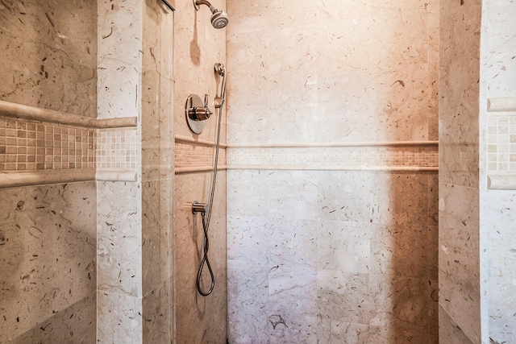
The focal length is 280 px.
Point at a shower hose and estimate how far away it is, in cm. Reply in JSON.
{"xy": [208, 217], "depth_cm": 129.3}
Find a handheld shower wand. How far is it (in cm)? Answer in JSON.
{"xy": [222, 89], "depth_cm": 140.8}
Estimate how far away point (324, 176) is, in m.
1.452
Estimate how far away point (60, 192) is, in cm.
78.9
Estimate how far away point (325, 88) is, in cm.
144.2
